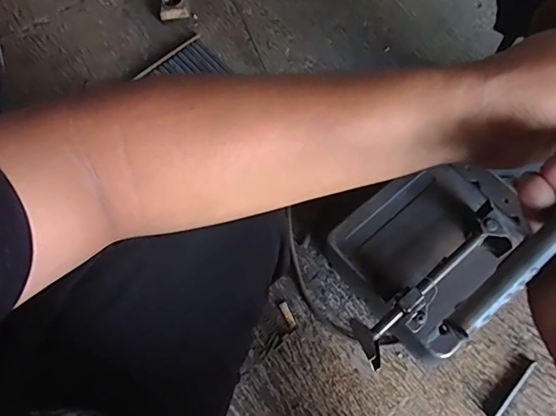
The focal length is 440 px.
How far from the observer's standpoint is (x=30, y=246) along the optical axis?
217mm

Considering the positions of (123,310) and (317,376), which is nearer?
(123,310)

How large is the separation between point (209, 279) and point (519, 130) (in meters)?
0.232

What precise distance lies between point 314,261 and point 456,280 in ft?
0.751

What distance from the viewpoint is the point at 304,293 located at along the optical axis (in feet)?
2.422

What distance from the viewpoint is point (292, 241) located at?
2.507 feet

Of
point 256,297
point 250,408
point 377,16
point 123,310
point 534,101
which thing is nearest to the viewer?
point 534,101

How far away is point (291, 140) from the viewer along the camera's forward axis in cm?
24.9

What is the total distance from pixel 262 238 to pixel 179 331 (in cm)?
9.5

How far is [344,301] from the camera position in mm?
729

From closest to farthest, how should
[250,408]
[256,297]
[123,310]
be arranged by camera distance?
1. [123,310]
2. [256,297]
3. [250,408]

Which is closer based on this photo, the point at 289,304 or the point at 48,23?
the point at 289,304

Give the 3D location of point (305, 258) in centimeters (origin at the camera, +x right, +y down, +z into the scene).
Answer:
(4.8, 8.6, 75.8)

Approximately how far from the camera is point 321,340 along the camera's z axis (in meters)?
0.710

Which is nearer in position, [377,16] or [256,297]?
[256,297]

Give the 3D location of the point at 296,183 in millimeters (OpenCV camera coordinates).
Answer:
(11, -15, 265)

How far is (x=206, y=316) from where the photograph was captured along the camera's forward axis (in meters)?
0.349

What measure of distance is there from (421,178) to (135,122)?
572 mm

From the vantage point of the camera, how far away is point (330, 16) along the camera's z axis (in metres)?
0.962

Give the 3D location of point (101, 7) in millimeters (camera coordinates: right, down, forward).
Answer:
(-385, -438, 978)

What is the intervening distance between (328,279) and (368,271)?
0.090 metres

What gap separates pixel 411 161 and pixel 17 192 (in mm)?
207

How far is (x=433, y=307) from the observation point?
25.07 inches
